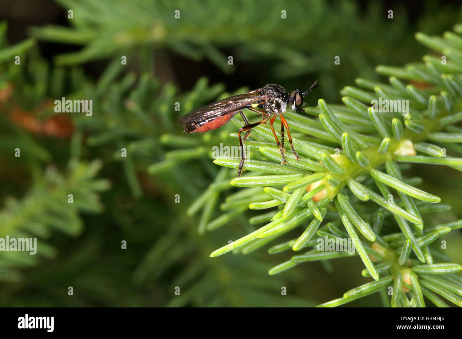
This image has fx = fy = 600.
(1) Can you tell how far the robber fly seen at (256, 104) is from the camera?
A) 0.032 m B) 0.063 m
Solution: B)
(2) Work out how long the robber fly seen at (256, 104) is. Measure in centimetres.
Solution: 1.5 cm
